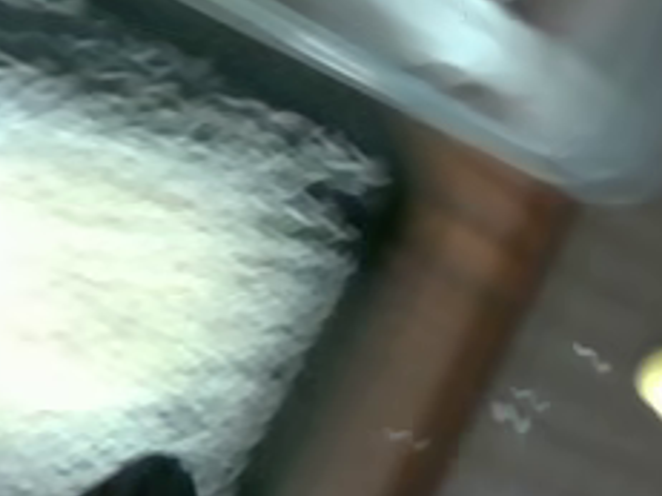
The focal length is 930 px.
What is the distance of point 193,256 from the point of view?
0.285 meters

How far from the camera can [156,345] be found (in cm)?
28.7

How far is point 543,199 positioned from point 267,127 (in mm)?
90

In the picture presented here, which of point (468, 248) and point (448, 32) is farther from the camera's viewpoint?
point (468, 248)

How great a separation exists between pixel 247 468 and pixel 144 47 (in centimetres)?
12.7

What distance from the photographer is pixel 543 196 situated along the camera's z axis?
0.985 ft

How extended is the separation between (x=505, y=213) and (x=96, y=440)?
0.446ft

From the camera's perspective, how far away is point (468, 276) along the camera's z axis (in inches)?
11.83

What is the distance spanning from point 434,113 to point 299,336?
0.260 feet

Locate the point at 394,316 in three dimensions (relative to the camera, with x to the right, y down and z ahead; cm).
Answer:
(2.1, 2.1, 29.8)

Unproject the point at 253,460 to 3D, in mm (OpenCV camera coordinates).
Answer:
(-21, 63, 297)

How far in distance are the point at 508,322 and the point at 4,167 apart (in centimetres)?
15.3

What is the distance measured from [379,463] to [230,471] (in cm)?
4.5

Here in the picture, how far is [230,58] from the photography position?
0.277 meters

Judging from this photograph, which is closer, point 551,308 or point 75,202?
point 75,202

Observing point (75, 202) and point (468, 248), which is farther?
point (468, 248)

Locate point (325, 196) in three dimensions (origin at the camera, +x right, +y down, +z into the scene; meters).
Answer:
(-0.001, -0.016, 0.289)

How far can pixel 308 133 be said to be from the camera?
0.285 meters

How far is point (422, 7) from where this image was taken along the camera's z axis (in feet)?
0.872

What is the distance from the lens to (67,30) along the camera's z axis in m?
0.271

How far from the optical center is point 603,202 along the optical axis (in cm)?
30.4
